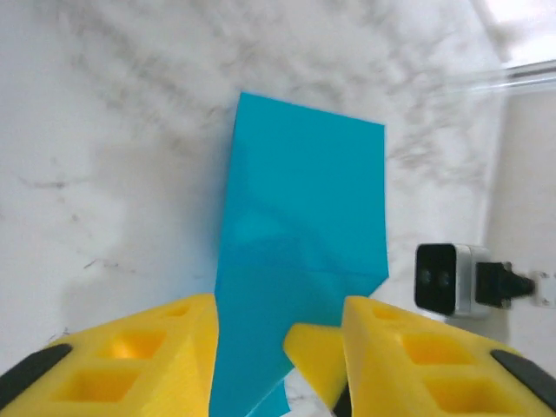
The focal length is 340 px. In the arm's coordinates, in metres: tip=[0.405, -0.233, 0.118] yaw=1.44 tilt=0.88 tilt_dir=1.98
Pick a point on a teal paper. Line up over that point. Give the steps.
Teal paper: at (304, 241)
Going straight down, the gripper lands at: (127, 248)
Offset right in the picture ≈ 0.074 m
Offset up in the picture ≈ 0.002 m
Picture right, in the arm's axes = (cos(yaw), sin(yaw)) = (cos(1.44), sin(1.44)) = (0.130, 0.991)
Picture up, in the arm's axes = (-sin(yaw), cos(yaw)) = (-0.991, 0.130)
Move = offset right × picture right + offset up × picture up = 0.074 × (0.130, 0.991) + 0.002 × (-0.991, 0.130) = (0.008, 0.074) m
Target = tip + move = (0.405, -0.233) + (0.008, 0.074) = (0.413, -0.159) m
Length of the move = √(0.008² + 0.074²) = 0.074 m
Lined up before the move (within 0.02 m)? 0.074 ≥ 0.02, so no
